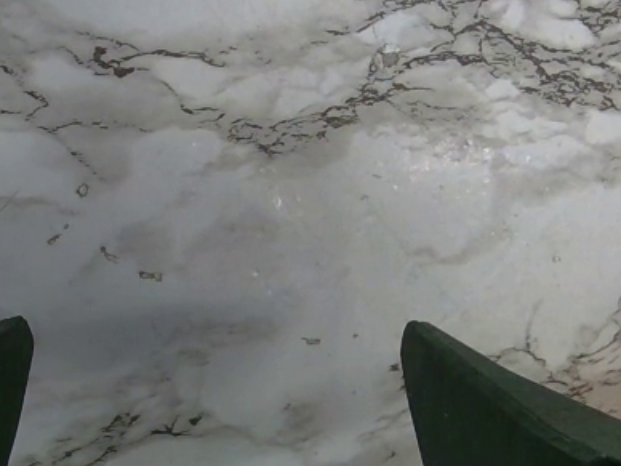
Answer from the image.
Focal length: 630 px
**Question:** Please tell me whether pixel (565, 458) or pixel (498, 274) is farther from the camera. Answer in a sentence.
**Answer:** Looking at pixel (565, 458) and pixel (498, 274), the one further back is pixel (498, 274).

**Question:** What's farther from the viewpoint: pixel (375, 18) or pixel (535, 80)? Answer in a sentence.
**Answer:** Of pixel (375, 18) and pixel (535, 80), the one sitting further away is pixel (535, 80).

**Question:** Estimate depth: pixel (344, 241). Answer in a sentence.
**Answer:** Measured from the camera, pixel (344, 241) is 18 cm away.

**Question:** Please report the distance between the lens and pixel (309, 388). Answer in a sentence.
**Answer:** From the viewpoint of this photo, pixel (309, 388) is 19 cm away.

